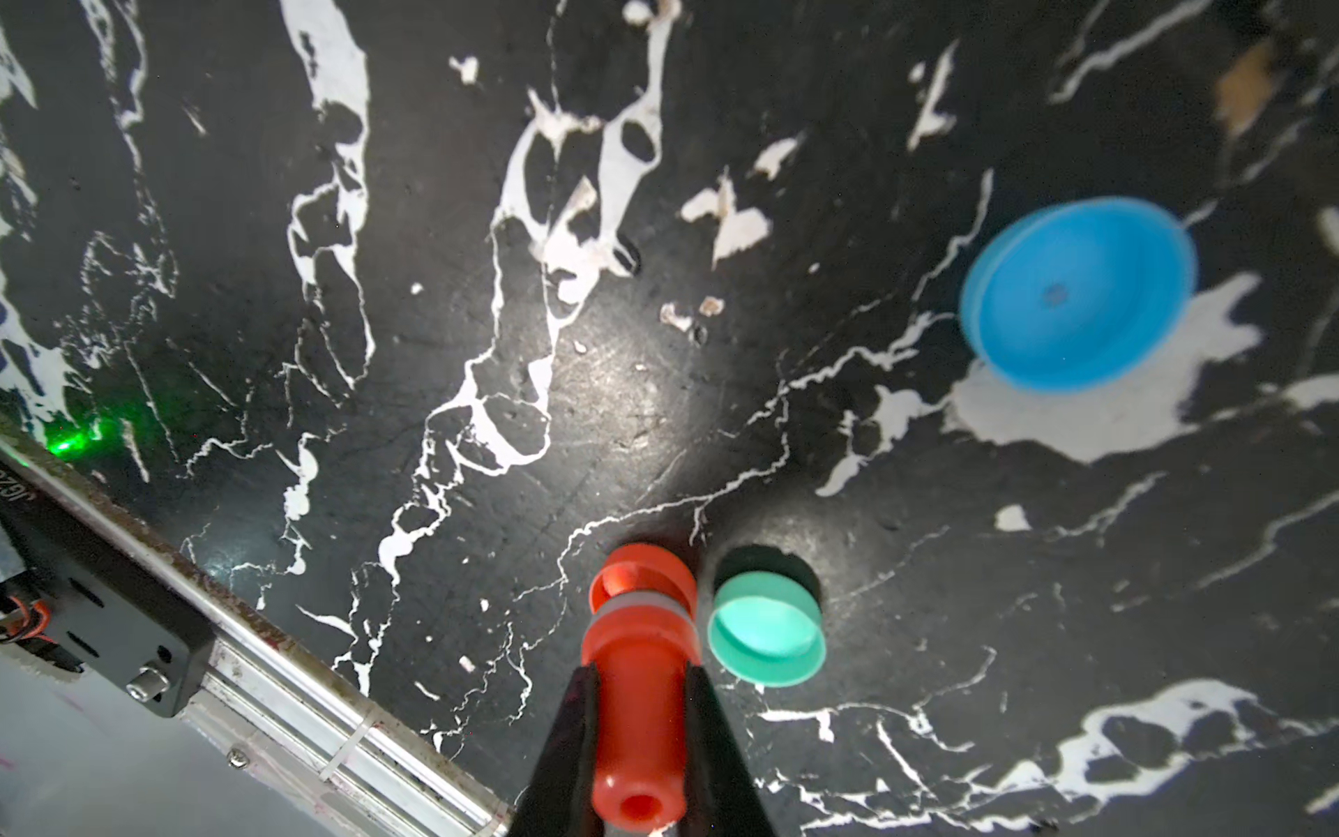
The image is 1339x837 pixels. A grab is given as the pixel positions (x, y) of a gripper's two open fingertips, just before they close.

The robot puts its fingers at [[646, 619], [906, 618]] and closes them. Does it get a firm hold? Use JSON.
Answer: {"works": true}

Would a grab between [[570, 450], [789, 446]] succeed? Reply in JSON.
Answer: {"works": false, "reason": "misses"}

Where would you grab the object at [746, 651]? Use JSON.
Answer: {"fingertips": [[667, 609], [873, 635]]}

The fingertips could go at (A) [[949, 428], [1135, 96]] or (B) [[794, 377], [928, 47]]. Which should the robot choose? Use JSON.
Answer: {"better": "A", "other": "misses"}

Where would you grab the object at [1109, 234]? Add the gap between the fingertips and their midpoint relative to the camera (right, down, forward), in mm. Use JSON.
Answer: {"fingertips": [[966, 433], [1185, 106]], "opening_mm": 49, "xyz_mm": [65, -19, 74]}

